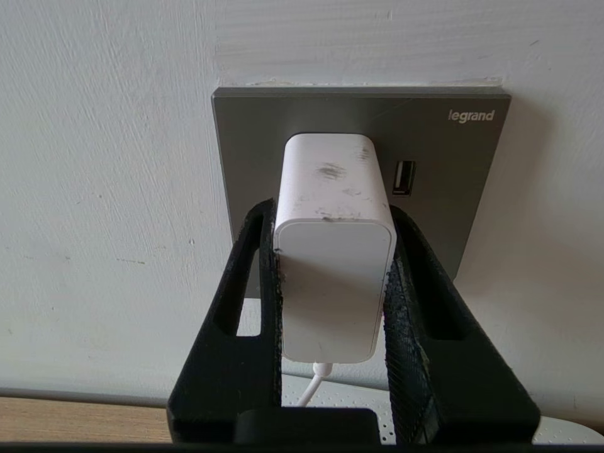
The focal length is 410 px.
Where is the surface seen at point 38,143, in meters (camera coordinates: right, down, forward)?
(-0.092, -0.029, 0.139)

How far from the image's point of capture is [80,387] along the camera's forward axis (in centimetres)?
23.6

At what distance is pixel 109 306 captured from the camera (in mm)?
190

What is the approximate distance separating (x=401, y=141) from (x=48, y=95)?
0.112 meters

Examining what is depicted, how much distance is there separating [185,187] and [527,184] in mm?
117

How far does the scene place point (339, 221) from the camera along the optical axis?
95 millimetres

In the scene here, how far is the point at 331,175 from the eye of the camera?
0.108 meters

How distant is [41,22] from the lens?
114 mm

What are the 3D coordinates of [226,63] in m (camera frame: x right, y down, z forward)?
(-0.022, -0.047, 0.118)

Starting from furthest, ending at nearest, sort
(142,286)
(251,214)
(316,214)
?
(142,286)
(251,214)
(316,214)

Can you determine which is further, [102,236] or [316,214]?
[102,236]

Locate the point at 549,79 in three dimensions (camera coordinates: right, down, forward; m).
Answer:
(0.069, -0.041, 0.116)

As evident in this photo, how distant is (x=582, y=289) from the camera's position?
6.43 inches

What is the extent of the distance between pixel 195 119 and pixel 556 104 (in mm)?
108

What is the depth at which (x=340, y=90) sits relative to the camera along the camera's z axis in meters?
0.116

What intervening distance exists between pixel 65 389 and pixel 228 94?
219 mm

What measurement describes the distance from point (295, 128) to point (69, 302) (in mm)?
145

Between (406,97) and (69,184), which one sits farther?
(69,184)

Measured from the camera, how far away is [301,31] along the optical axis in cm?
11.2

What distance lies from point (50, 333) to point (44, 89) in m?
0.137

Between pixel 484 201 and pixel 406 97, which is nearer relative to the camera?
pixel 406 97

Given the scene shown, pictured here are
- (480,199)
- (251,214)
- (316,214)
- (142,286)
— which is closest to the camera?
(316,214)

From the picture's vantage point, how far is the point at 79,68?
12.2 centimetres
